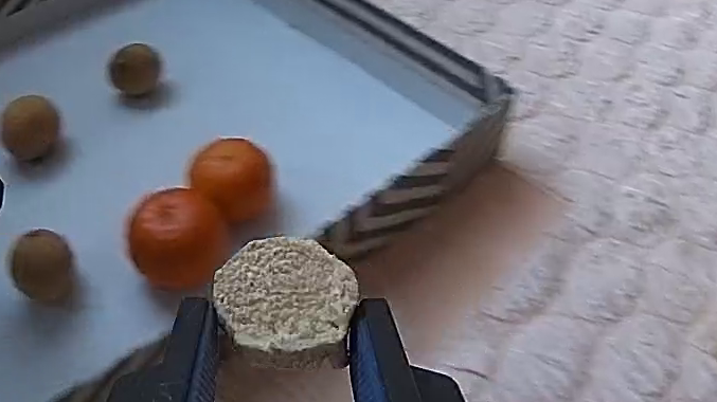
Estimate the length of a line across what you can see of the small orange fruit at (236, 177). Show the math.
Real size ≈ 3.1 cm
Endpoints: (203, 147), (269, 207)
Size in the image = √((269 - 203)² + (207 - 147)²) = 89 px
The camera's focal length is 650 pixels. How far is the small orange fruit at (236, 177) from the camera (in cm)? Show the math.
Depth = focal length × real size / size in the image = 650 × 3.1 / 89 = 22.6 cm
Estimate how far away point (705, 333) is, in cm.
19.7
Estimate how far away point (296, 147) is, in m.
0.269
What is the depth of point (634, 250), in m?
0.226
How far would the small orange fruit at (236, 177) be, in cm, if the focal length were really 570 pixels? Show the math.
Depth = focal length × real size / size in the image = 570 × 3.1 / 89 = 19.9 cm
